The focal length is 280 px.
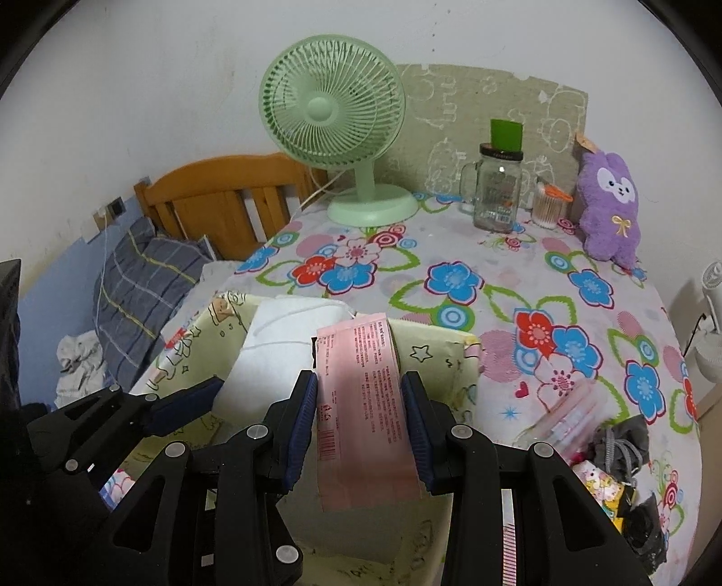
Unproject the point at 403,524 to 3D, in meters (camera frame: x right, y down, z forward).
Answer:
(0.030, 0.146, 0.145)

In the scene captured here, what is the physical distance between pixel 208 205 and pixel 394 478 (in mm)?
939

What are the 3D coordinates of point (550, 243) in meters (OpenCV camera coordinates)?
(0.320, -0.110, 0.375)

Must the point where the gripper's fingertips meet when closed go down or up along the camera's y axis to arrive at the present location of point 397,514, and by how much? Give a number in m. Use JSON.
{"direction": "down", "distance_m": 0.105}

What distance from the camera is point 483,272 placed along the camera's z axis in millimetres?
338

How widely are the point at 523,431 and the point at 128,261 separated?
120.7 cm

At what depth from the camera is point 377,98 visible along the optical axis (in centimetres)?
27.6

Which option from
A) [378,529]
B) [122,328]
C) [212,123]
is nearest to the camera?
[378,529]

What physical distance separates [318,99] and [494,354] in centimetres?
36.4

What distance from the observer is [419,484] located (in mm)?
85

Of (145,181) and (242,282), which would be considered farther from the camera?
(145,181)

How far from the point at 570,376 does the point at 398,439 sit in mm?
229

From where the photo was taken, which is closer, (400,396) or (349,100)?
(400,396)

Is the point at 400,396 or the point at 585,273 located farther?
the point at 585,273

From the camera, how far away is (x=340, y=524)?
151 mm

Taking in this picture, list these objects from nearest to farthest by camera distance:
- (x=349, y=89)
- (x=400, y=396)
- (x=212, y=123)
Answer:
(x=400, y=396) → (x=349, y=89) → (x=212, y=123)

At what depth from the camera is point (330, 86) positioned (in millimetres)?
265

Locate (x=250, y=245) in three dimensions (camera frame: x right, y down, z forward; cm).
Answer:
(-34.8, -20.4, 83.4)

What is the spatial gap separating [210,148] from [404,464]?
2.922 ft

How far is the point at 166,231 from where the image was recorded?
0.963m

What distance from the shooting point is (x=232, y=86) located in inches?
18.84

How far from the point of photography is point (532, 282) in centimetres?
31.4

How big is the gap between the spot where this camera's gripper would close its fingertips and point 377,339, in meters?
0.024

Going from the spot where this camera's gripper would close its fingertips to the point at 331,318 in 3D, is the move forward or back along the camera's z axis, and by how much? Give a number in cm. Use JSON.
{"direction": "forward", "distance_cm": 2.9}

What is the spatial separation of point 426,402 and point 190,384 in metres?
0.172

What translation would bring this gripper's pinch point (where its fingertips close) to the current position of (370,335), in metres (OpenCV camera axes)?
(0.005, -0.024, 0.003)
